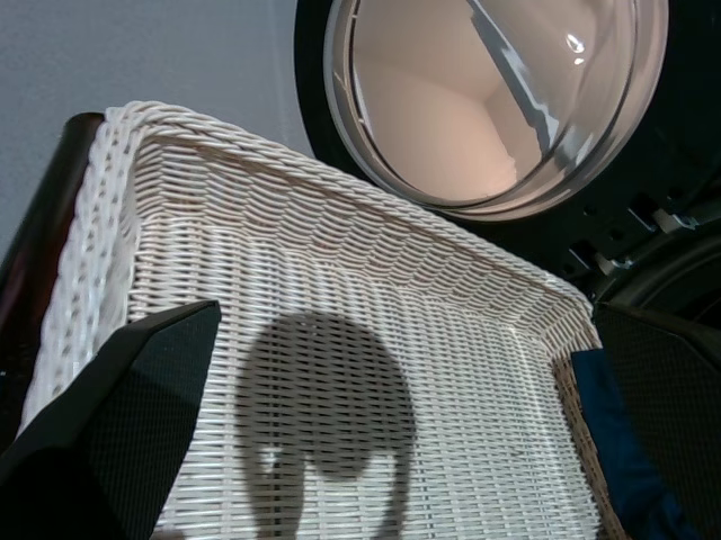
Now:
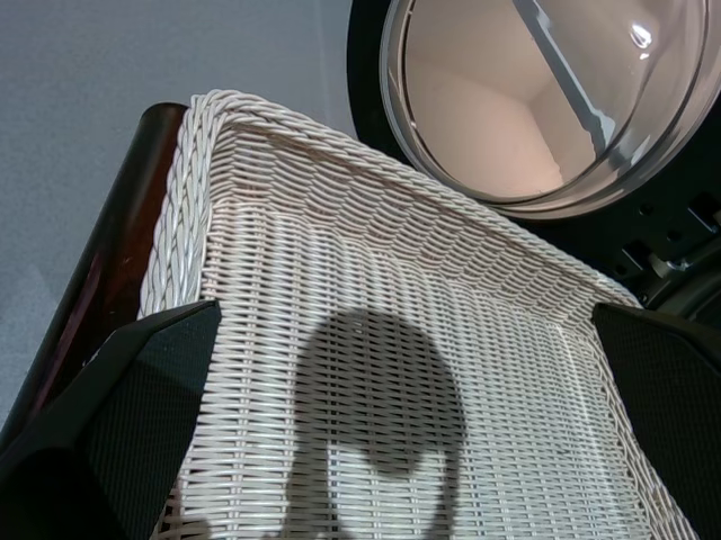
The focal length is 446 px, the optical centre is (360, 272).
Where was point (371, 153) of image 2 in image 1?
[309, 163]
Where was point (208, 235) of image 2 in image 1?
[137, 254]
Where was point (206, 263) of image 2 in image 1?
[135, 285]
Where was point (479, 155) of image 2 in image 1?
[428, 158]
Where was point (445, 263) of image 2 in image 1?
[394, 270]
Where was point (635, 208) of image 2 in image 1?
[580, 209]
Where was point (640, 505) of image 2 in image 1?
[592, 499]
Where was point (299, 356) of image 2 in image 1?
[237, 377]
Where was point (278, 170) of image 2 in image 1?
[212, 183]
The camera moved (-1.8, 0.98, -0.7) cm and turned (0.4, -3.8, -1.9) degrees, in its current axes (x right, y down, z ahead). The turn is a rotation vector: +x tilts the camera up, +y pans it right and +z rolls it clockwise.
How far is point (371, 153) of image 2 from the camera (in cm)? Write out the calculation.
Match in image 1: (309, 163)
Lens distortion: small
Without the rotation = (309, 163) rotated by (-0.4, 3.8, 1.9) degrees = (342, 166)
Disparity in x = 342 − 371 = -29 px
Pixels from centre = 342 − 360 = -18 px
Depth = (focal length × move right − pixels from centre × move ahead) ÷ disparity = (446 × (-1.8) − (-18) × (-0.7)) ÷ (-29) = (-802.8 − 12.6) ÷ (-29) = -815.4 ÷ (-29) = 28.1 cm
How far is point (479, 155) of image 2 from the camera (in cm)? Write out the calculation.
Match in image 1: (428, 158)
Lens distortion: small
Without the rotation = (428, 158) rotated by (-0.4, 3.8, 1.9) degrees = (462, 163)
Disparity in x = 462 − 479 = -17 px
Pixels from centre = 462 − 360 = 102 px
Depth = (focal length × move right − pixels from centre × move ahead) ÷ disparity = (446 × (-1.8) − 102 × (-0.7)) ÷ (-17) = (-802.8 − (-71.4)) ÷ (-17) = -731.4 ÷ (-17) = 43.0 cm
